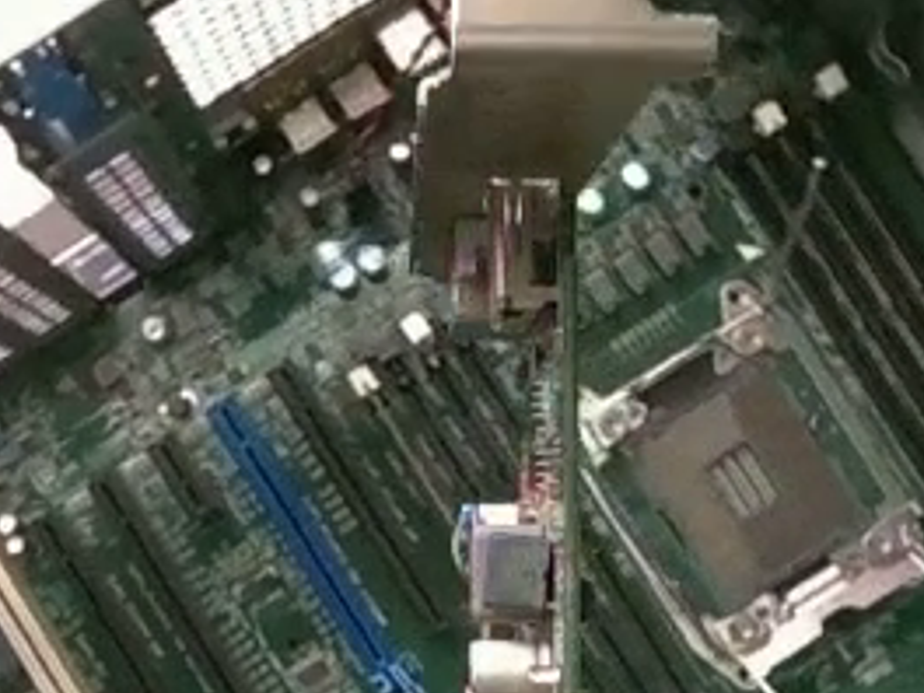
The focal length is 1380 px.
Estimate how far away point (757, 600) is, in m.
0.397
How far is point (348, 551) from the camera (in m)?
0.401
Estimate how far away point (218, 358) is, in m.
0.404
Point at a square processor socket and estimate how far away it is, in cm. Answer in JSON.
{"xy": [729, 463], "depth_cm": 39.8}
